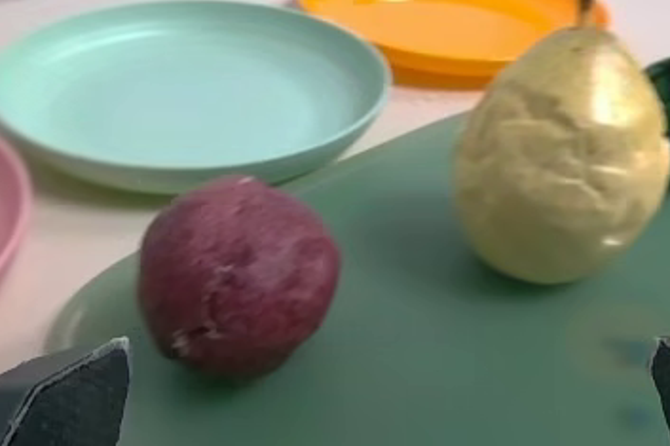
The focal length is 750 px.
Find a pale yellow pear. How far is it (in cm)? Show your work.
Pixel: (564, 152)
Edges: (478, 252), (644, 75)
Span in pixels = sqrt((644 - 478)^2 + (252 - 75)^2) = 243 px
Actual span: about 7.8 cm
Depth = focal length * actual span / span in pixels = 750 * 7.8 / 243 = 24.1 cm
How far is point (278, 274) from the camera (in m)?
0.208
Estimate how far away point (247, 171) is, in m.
0.303
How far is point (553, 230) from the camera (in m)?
0.246
